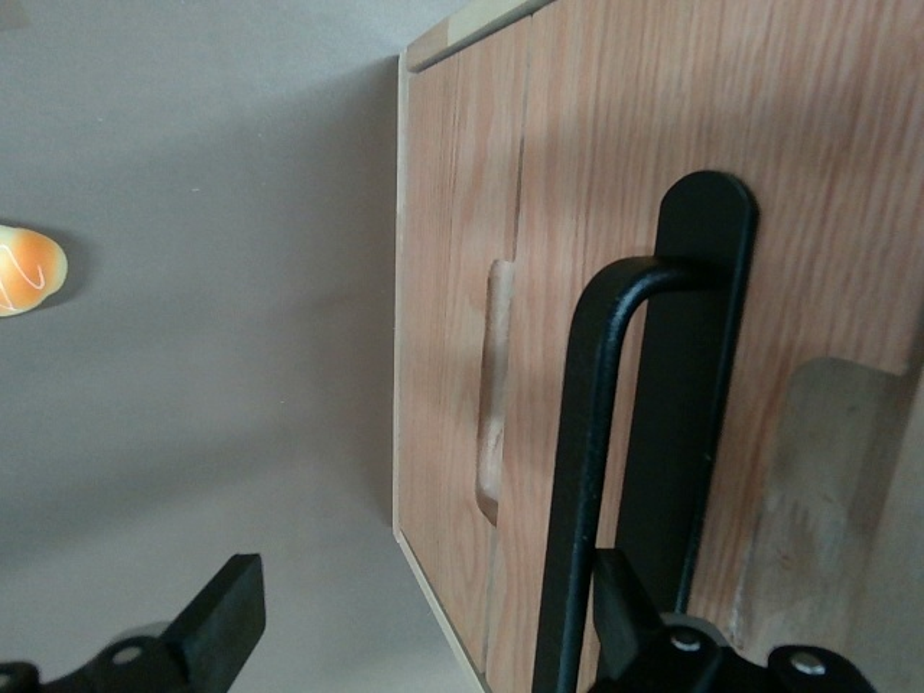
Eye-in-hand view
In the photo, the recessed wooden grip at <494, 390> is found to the right of the gripper.
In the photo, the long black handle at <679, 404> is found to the right of the gripper.
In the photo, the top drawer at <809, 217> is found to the right of the gripper.
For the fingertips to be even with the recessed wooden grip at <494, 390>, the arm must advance 4.1 in.
